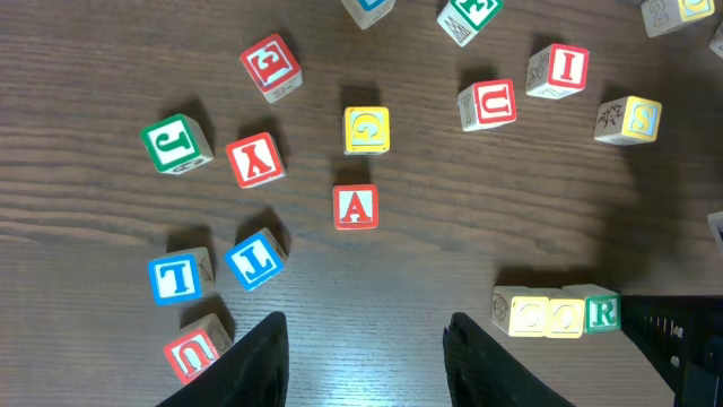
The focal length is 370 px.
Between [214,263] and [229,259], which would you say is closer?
[229,259]

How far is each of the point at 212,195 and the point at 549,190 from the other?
26.6 centimetres

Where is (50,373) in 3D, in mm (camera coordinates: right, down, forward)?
(-226, 122, 262)

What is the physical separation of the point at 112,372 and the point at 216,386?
27.7 centimetres

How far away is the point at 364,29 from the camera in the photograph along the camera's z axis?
27.8 cm

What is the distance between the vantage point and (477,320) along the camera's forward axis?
300 mm

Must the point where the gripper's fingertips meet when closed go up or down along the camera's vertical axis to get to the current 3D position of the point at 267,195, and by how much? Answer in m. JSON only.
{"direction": "up", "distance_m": 0.040}

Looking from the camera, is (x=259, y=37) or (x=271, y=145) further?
(x=259, y=37)

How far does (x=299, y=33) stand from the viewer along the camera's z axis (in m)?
0.27

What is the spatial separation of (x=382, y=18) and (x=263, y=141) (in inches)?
5.25

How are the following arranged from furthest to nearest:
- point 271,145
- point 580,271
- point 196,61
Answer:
point 580,271, point 196,61, point 271,145

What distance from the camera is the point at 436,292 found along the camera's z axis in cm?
29.4

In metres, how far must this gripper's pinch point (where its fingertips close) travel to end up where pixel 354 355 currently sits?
0.21

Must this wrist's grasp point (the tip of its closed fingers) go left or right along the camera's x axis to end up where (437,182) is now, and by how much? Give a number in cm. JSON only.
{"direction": "right", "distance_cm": 5.9}

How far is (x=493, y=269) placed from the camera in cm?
29.9

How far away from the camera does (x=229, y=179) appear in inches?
10.67

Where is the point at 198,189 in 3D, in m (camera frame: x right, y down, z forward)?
(-0.122, -0.011, 0.269)

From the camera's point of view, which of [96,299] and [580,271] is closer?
[96,299]

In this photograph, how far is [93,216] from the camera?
0.26m

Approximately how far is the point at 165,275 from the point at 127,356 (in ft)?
0.28

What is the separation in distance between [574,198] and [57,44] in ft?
1.33

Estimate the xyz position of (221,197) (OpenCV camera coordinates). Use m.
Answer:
(-0.105, -0.005, 0.271)

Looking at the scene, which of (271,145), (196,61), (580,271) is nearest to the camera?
(271,145)

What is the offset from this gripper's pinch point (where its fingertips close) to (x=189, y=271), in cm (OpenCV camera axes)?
(-11.4, 1.1, 14.6)

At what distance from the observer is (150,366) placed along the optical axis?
27.0 cm

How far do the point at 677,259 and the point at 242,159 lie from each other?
37.2cm

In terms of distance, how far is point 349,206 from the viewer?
0.25m
